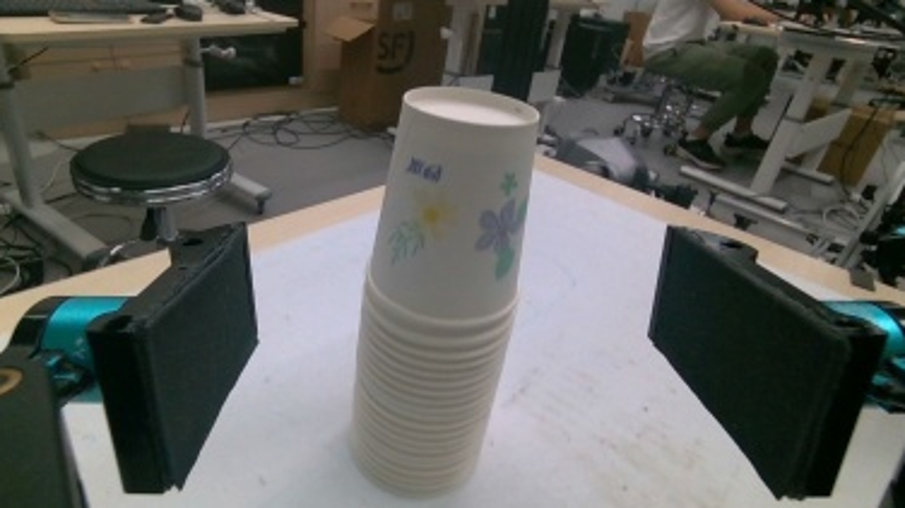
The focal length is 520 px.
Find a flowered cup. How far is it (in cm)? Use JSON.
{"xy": [458, 186], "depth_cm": 19.0}
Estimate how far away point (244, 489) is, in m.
0.258
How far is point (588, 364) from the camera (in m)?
0.366
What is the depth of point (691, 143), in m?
2.889
